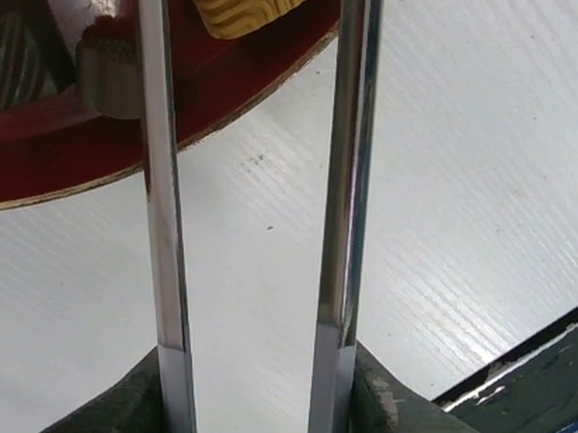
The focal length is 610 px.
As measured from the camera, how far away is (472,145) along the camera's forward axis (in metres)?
0.207

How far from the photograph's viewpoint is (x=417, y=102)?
196mm

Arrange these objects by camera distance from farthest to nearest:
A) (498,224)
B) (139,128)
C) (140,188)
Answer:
(498,224) > (140,188) > (139,128)

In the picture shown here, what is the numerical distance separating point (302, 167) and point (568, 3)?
0.092 meters

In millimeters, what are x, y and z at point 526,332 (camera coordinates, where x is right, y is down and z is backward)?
(101, 50, -256)

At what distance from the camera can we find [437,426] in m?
0.086

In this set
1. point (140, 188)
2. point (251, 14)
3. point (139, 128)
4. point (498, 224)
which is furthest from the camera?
point (498, 224)

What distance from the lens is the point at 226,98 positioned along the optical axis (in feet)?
0.538

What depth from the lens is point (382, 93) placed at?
0.193 metres

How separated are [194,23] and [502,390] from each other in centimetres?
20.7

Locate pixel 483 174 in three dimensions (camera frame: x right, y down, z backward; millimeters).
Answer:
(67, -14, -213)

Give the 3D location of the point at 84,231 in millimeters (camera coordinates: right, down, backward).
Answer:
(-69, 5, -204)

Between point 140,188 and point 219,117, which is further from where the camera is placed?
point 140,188

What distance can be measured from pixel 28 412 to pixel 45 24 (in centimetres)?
16.3

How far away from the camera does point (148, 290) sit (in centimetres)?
22.0

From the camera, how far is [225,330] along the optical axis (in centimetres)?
23.4

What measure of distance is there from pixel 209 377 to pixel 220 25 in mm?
150

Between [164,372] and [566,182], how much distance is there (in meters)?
0.168

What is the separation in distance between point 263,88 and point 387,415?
0.314 feet

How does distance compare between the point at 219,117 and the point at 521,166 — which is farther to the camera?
the point at 521,166

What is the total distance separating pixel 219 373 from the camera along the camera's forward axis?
246 mm

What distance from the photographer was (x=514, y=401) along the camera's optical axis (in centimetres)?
27.6

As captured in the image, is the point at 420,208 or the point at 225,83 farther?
the point at 420,208
